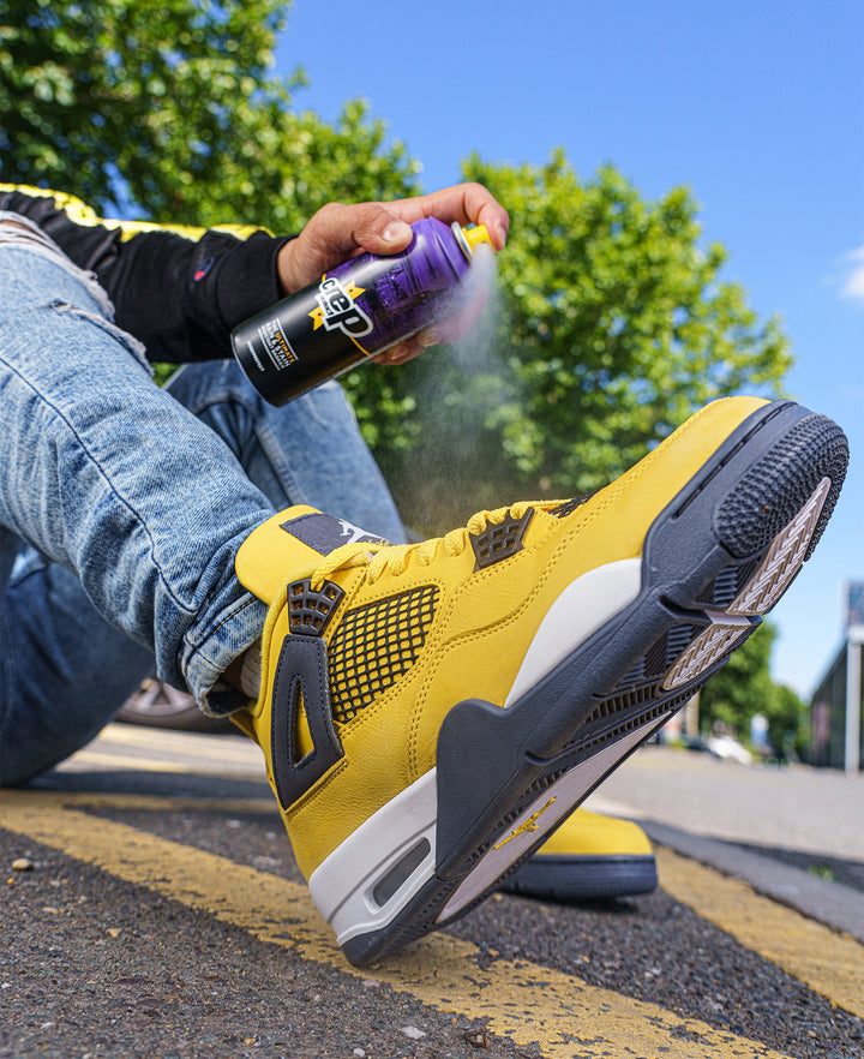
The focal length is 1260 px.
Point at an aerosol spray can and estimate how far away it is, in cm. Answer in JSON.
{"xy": [357, 311], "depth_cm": 71.7}
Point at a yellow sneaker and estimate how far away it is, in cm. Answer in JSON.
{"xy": [509, 657], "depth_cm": 49.8}
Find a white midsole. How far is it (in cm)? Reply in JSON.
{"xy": [418, 800], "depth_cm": 51.9}
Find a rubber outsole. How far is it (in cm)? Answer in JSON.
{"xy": [625, 662], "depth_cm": 47.0}
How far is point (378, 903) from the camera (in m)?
0.54
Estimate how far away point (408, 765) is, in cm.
51.9
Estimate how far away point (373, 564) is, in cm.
55.5
